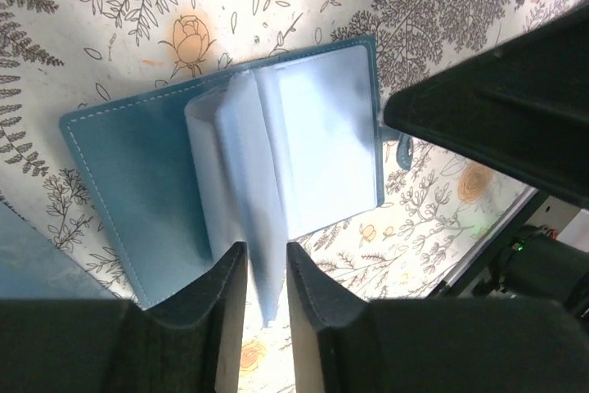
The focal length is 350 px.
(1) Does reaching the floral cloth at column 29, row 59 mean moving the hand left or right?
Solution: left
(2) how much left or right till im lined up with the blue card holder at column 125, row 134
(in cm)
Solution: 6.3 cm left
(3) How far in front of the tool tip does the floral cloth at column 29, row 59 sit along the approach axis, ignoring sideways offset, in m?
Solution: around 0.043 m
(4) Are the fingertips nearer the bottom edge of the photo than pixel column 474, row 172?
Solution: yes
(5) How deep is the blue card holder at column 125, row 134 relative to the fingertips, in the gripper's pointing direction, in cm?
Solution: around 3.9 cm
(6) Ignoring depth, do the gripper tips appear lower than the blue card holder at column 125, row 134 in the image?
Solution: yes
